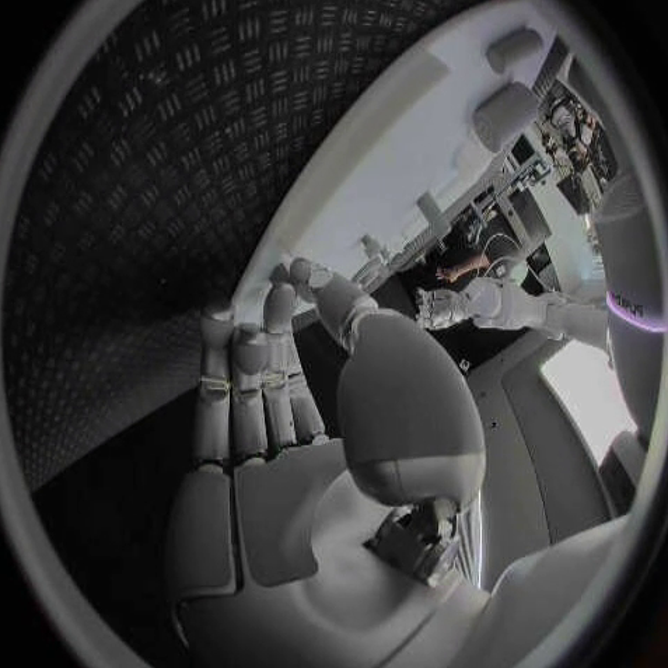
The board at pixel (x=420, y=153) is how far from the spot at (x=248, y=300)? [cm] Roughly is fine. Answer in JSON. Answer: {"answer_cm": 14}
I want the depth gap: how far behind the spot at (x=244, y=213) is the spot at (x=248, y=300)? [cm] Roughly is fine. Answer in JSON. Answer: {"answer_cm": 6}
the depth at the board at pixel (x=420, y=153)? [cm] Roughly is fine. Answer in JSON. Answer: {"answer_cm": 9}
How far away does the spot at (x=282, y=153) sit from the point where this was shot? [cm] Roughly is fine. Answer in JSON. Answer: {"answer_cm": 6}
From this vantage point, how far off is the spot at (x=228, y=282)? [cm] Roughly is fine. Answer in JSON. Answer: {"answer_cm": 11}
Now determine: the spot at (x=163, y=362) or the spot at (x=265, y=205), which is farther from the camera? Answer in JSON. Answer: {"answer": "spot at (x=163, y=362)"}
